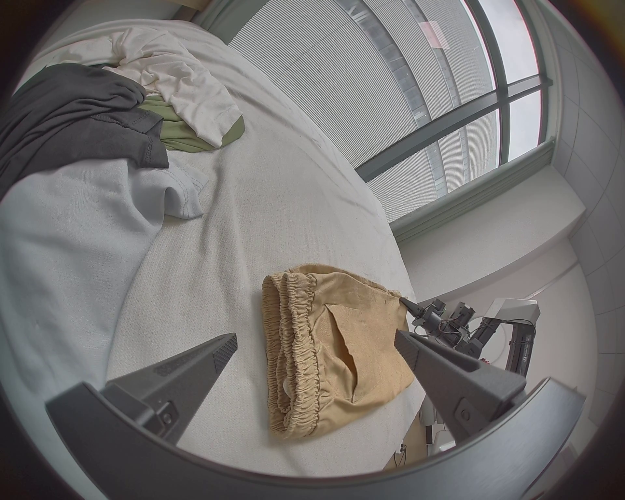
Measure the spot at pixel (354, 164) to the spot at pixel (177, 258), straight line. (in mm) 1485 millimetres
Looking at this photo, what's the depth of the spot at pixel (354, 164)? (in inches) 51.9 inches
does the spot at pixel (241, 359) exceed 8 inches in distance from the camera no
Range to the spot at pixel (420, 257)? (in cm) 176.7 centimetres
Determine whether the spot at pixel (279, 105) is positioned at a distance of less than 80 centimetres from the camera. yes
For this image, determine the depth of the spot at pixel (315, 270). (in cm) 19.9 centimetres
